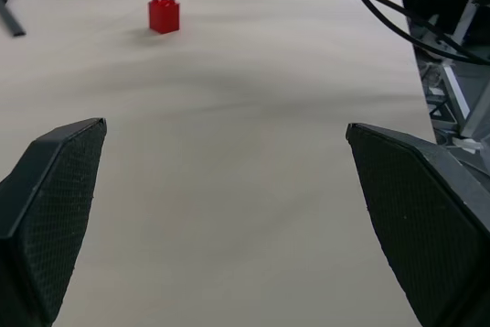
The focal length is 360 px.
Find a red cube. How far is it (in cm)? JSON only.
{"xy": [164, 10], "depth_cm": 47.5}
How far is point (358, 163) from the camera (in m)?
0.096
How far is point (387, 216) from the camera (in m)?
0.082
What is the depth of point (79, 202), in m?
0.080
